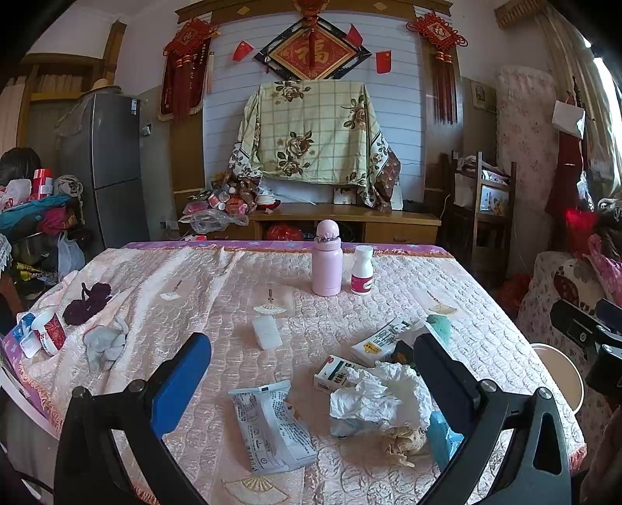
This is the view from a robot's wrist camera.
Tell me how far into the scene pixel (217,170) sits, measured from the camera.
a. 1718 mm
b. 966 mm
a. 1718 mm
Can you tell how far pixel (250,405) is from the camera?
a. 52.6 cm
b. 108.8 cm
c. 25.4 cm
c. 25.4 cm
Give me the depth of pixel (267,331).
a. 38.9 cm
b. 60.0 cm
a. 38.9 cm
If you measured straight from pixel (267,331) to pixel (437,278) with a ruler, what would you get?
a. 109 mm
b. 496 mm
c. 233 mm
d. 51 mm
b. 496 mm
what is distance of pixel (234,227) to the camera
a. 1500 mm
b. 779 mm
a. 1500 mm
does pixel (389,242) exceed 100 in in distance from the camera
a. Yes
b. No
b. No
